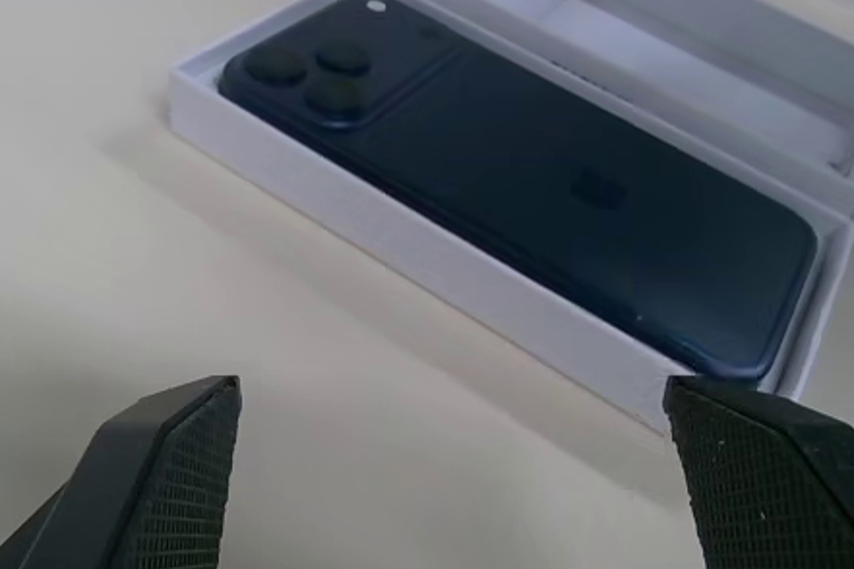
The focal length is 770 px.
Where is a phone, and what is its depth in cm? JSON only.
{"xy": [576, 198], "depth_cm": 20.2}
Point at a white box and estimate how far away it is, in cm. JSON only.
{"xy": [775, 101], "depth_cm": 28.9}
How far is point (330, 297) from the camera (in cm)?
18.4
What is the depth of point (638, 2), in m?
0.305
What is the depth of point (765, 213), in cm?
21.5
